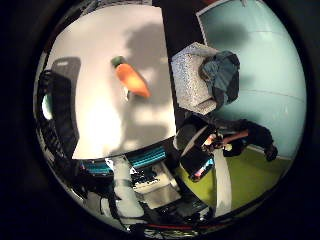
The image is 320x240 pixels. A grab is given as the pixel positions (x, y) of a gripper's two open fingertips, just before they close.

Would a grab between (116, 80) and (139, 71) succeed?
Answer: Yes

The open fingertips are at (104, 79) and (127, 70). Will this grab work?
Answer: No

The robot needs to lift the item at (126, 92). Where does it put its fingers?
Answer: [[116, 81], [139, 72]]

